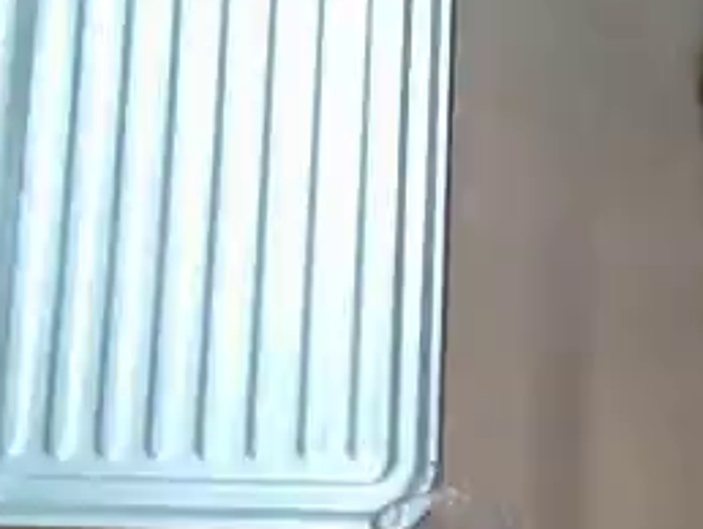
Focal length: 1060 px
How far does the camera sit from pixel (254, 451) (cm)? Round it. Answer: 42 centimetres.
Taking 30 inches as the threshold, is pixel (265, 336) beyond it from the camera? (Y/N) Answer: N.
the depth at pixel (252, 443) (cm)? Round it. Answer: 42 centimetres.
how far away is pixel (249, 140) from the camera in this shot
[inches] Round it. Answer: 18 inches.
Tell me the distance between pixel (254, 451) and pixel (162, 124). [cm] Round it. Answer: 14 centimetres.
